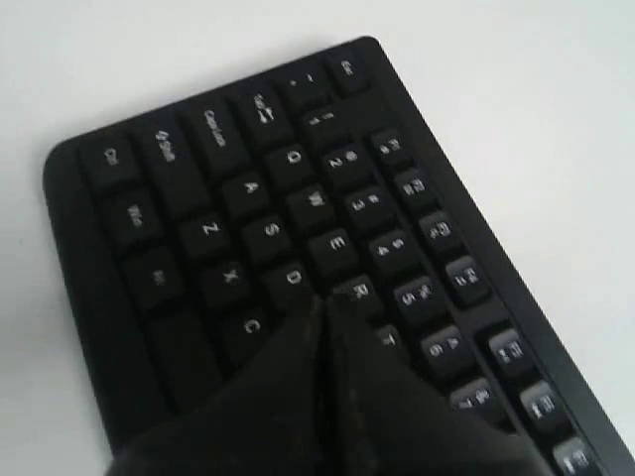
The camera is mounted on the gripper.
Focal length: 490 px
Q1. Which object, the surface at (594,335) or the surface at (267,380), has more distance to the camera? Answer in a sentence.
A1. Of the pair the surface at (594,335) and the surface at (267,380), the one farther out is the surface at (594,335).

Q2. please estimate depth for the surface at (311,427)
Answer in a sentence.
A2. From the viewpoint of this photo, the surface at (311,427) is 6.1 cm away.

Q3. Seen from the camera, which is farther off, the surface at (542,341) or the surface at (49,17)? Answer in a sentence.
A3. When the surface at (542,341) and the surface at (49,17) are compared by camera distance, the farther is the surface at (49,17).

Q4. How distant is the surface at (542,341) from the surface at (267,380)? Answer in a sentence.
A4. The direct distance between the surface at (267,380) and the surface at (542,341) works out to 12.3 cm.

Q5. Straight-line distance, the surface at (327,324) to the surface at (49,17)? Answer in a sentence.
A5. Measured in 3D, the distance from the surface at (327,324) to the surface at (49,17) is 19.1 cm.

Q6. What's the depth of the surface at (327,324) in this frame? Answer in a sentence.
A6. Measured from the camera, the surface at (327,324) is 9.8 cm away.

